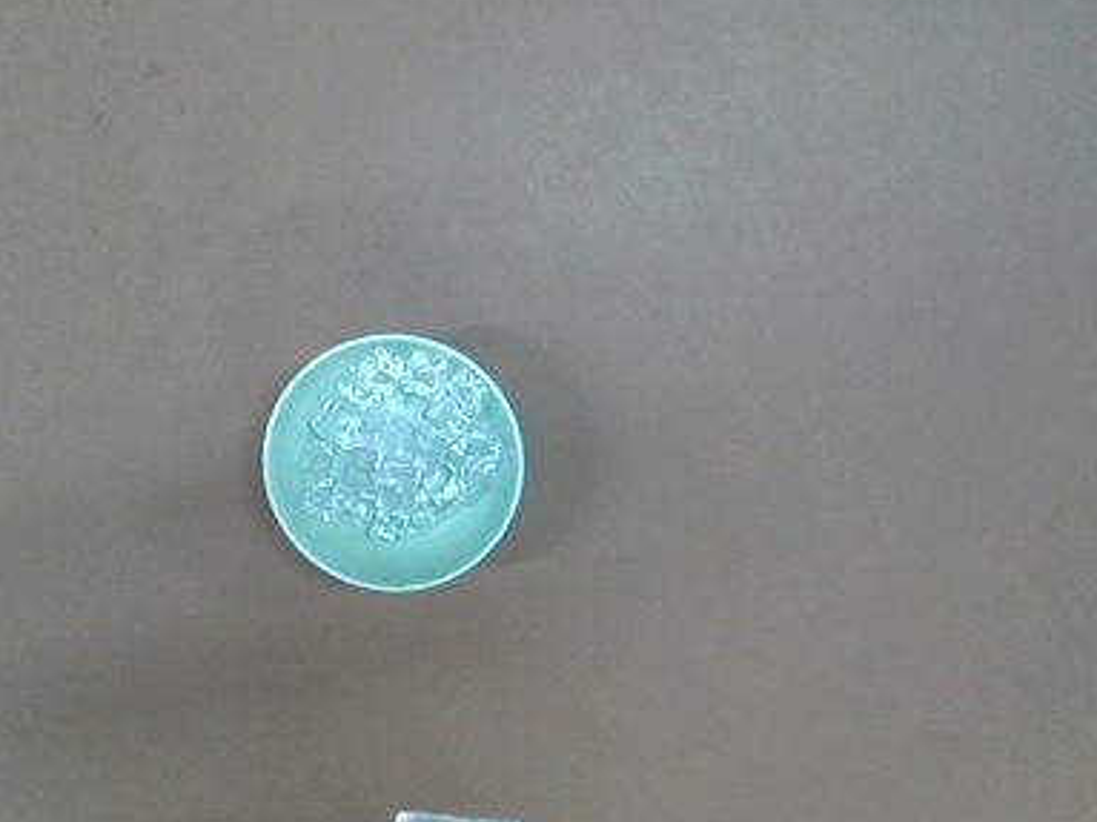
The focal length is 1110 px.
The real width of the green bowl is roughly 0.134 meters.
